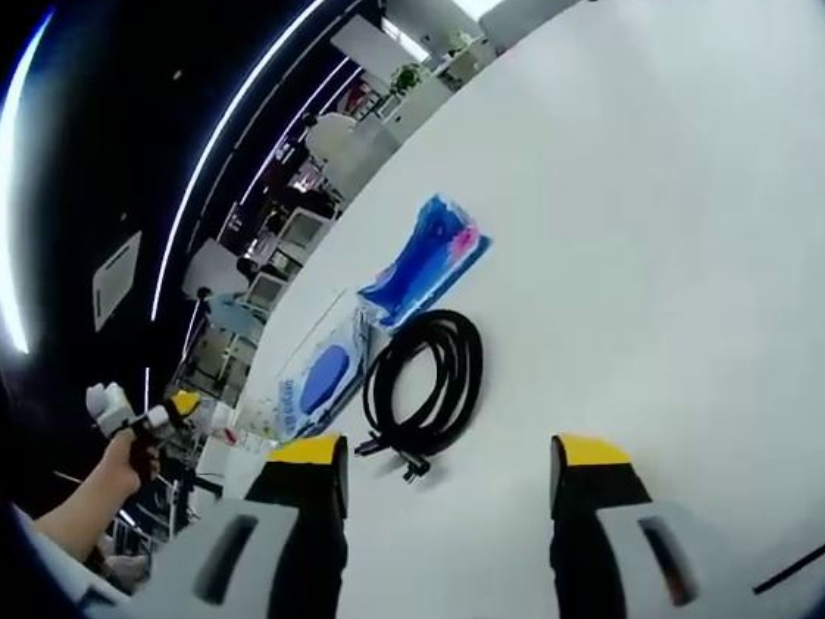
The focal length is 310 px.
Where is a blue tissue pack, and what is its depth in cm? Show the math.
Location: (446, 243)
Edges: (370, 312), (467, 215)
Apparent size = √((467 - 370)² + (312 - 215)²) = 137 px
Real size ≈ 13.3 cm
Depth = focal length · real size / apparent size = 310 · 13.3 / 137 = 30.1 cm
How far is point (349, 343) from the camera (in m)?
0.33
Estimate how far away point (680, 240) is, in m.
0.12
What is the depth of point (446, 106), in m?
0.79
